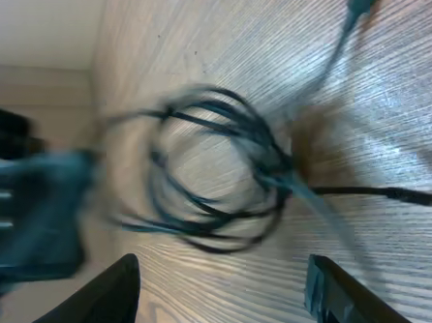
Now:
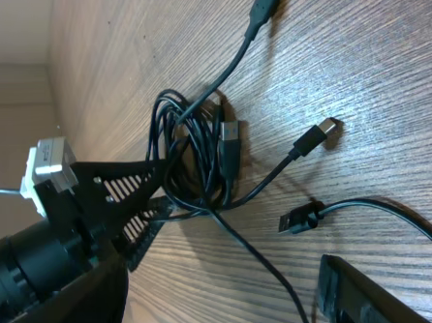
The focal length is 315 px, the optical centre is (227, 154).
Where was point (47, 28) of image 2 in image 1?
[95, 36]
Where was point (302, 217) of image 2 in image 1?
moved
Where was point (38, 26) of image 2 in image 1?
[86, 34]
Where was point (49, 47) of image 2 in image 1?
[95, 55]
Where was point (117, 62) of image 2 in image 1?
[164, 74]
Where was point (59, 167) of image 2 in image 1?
moved
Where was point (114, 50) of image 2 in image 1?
[162, 63]
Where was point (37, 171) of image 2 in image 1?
moved
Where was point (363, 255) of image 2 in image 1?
[420, 289]
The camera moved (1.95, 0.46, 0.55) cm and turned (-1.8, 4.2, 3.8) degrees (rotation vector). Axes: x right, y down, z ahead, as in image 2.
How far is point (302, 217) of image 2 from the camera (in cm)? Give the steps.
Same point in image 1: it moved, so can't triangulate
Depth ≈ 17.8 cm
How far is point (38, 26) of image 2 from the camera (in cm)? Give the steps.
Same point in image 1: (86, 34)
Lens distortion: small
Without the rotation = (86, 34) rotated by (1.8, -4.2, -3.8) degrees = (47, 29)
Parallax in x = 47 - 38 = 9 px, too small to triangulate
Depth ≈ 71.4 cm
